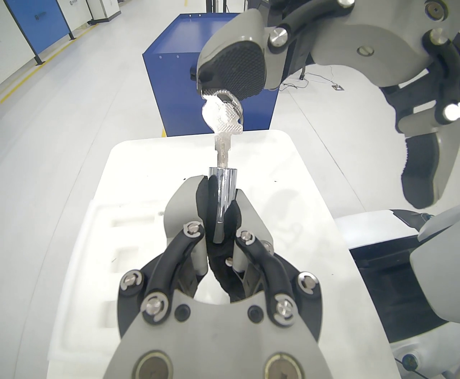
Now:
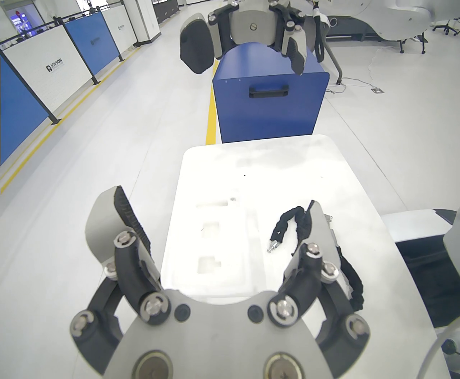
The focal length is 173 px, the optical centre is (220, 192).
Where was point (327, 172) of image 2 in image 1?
[282, 175]
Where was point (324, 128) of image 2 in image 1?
[283, 123]
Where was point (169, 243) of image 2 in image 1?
[65, 281]
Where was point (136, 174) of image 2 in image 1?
[76, 171]
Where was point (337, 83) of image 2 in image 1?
[300, 78]
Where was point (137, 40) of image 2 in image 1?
[92, 17]
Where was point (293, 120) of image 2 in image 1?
[247, 111]
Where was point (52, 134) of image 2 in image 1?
out of view
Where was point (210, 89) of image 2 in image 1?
hidden
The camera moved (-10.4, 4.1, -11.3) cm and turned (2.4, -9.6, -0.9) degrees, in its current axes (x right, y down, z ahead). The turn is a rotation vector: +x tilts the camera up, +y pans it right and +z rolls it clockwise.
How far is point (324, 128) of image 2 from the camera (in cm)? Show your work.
In image 1: (283, 123)
Lens distortion: small
Without the rotation = (283, 123) rotated by (-2.4, 9.6, 0.9) degrees = (318, 127)
Shift in x = 318 - 324 = -6 px, too small to triangulate
Depth ~ 166.3 cm
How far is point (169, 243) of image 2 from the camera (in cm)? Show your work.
In image 1: (65, 281)
Lens distortion: too large to triangulate
Depth ~ 45.0 cm
